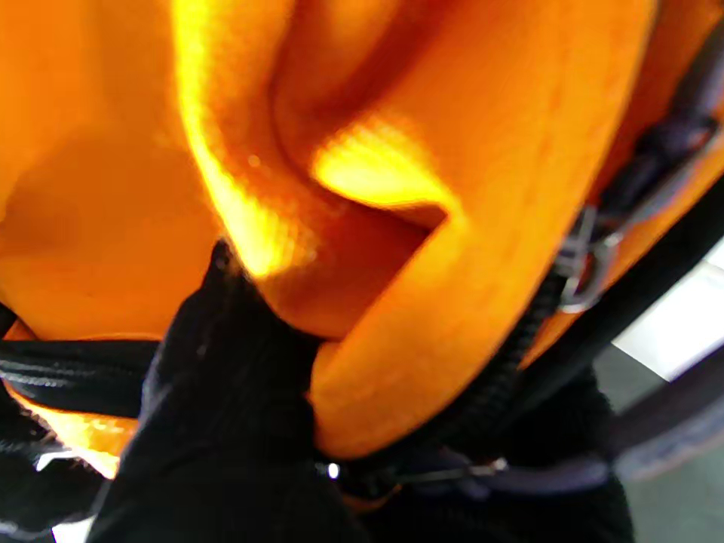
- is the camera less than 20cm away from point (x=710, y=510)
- No.
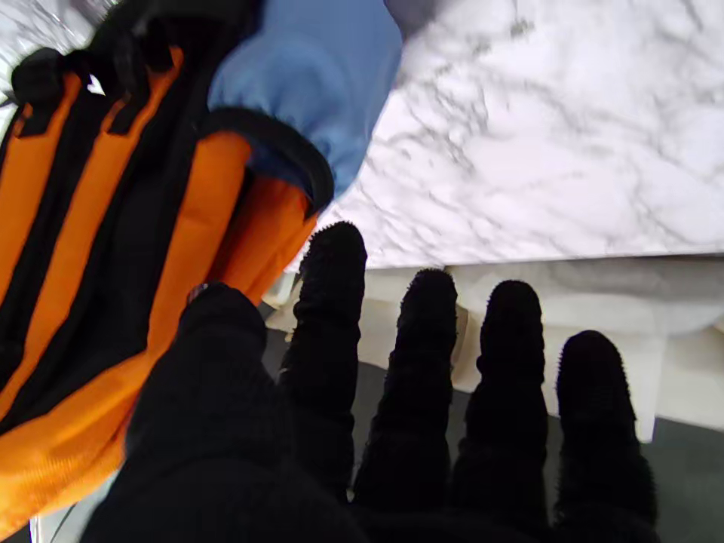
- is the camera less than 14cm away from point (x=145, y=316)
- No.
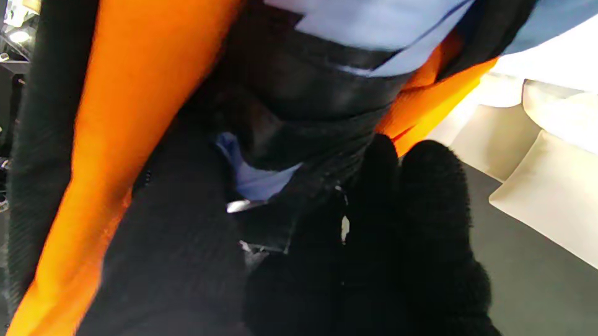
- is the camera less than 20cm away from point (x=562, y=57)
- No.
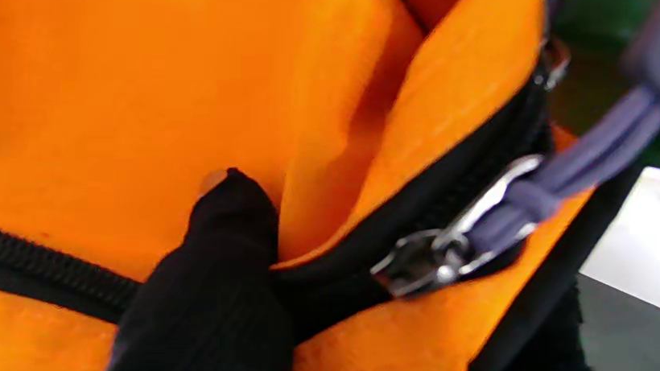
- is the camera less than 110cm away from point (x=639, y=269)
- Yes.
